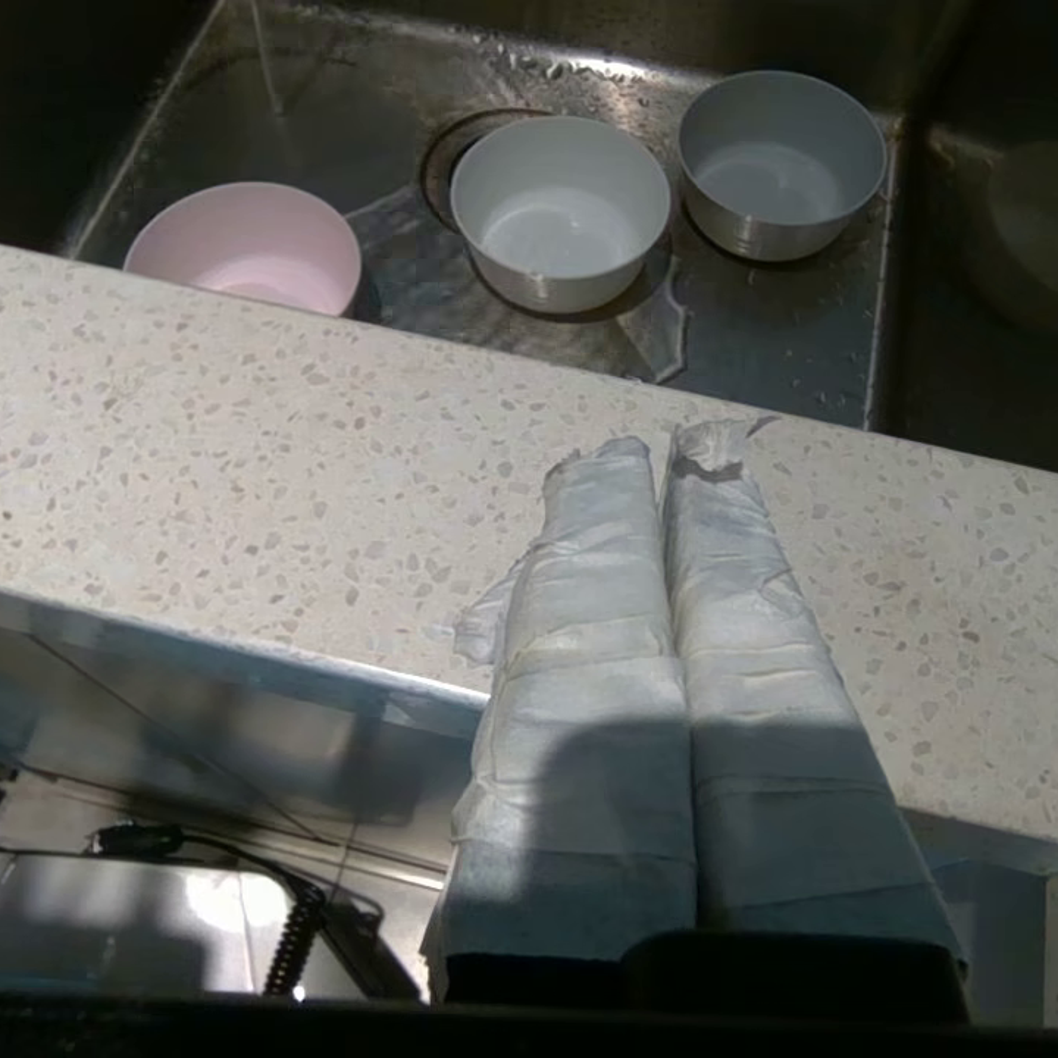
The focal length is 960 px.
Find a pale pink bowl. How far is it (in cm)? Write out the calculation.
Location: (246, 240)
Edge pixels: (153, 217), (360, 261)
Size in the image = sqrt((360 - 153)**2 + (261 - 217)**2) = 212 px
Real size ~ 11.0 cm
Distance = focal length * real size / size in the image = 960 * 11.0 / 212 = 49.8 cm
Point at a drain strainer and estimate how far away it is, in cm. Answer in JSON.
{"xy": [443, 156], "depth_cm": 59.0}
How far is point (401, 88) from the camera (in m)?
0.613
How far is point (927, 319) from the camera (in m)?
0.491
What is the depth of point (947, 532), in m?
0.239
